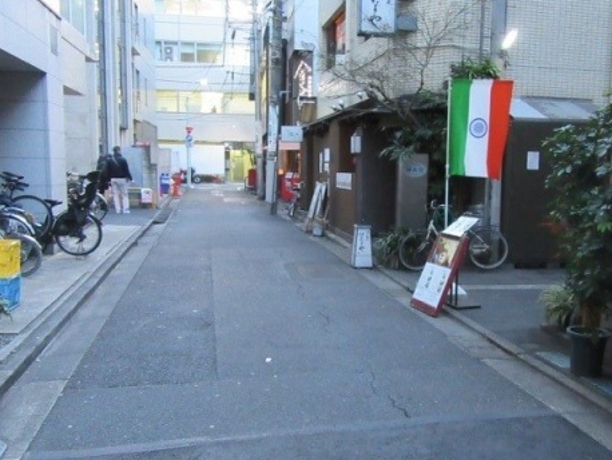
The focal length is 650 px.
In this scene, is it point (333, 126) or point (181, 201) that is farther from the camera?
point (181, 201)

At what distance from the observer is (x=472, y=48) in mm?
12704

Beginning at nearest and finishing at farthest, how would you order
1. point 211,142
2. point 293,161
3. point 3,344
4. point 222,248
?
1. point 3,344
2. point 222,248
3. point 293,161
4. point 211,142

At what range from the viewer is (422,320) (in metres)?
8.25

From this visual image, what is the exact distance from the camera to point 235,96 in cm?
5514

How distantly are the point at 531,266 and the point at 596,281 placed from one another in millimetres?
6979

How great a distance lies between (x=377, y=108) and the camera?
41.6 ft

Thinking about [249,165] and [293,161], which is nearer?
[293,161]

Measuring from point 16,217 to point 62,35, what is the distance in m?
7.01

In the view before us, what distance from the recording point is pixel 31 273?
9.96 metres

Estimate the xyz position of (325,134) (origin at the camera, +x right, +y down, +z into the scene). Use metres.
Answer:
(0.59, -2.86, 19.47)

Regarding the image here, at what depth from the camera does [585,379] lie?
5.67 m

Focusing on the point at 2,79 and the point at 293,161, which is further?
the point at 293,161

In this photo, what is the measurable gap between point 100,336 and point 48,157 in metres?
6.06

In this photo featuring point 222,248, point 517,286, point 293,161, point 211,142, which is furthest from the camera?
point 211,142

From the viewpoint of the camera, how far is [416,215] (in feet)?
40.2

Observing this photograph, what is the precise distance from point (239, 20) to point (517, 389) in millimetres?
48530

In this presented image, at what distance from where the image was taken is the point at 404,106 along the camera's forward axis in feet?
40.1

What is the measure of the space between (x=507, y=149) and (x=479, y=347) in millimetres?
5548

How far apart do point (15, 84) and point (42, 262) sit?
3.44m

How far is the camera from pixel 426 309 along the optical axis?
855 centimetres

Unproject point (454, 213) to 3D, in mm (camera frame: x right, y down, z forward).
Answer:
(2935, -329, 12590)

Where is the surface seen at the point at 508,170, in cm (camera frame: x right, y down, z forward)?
(370, -109, 1163)
